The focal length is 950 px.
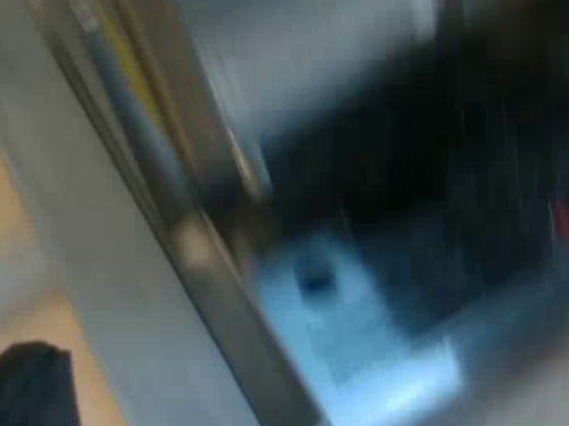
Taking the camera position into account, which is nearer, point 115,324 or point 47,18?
point 115,324

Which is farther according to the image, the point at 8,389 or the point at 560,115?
the point at 560,115

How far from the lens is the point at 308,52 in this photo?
0.403 metres

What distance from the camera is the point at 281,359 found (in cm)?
41.3

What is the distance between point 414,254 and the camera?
0.430 meters

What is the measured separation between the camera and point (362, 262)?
432 millimetres

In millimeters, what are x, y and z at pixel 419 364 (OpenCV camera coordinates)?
(57, 64, 404)

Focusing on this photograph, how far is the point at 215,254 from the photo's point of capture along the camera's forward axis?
17.65 inches

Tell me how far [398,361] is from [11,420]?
319mm

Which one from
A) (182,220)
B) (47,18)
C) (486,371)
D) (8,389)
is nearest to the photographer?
(8,389)

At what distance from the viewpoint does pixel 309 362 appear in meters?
0.408

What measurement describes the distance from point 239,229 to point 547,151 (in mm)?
151

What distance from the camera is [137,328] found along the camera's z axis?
0.437 meters

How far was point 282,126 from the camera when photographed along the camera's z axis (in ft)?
1.415

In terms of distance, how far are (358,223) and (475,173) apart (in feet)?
0.200

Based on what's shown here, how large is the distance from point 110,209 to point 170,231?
0.118 ft

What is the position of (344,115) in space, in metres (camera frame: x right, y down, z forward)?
(0.029, -0.047, 0.455)

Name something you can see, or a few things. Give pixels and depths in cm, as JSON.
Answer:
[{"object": "espresso machine", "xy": [115, 256], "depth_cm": 45.8}]
